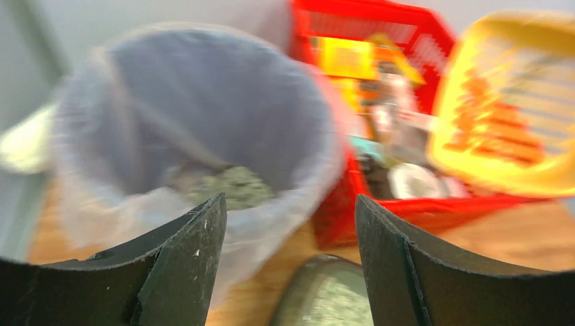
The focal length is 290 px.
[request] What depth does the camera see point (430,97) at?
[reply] ~59.6 cm
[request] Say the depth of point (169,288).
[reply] ~7.9 cm
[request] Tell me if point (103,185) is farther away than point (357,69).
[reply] No
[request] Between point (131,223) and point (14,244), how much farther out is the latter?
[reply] ~24.5 cm
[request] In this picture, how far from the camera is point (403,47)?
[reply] ~65.1 cm
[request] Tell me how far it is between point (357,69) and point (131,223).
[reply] ~48.4 cm
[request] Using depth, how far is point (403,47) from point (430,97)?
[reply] ~13.9 cm
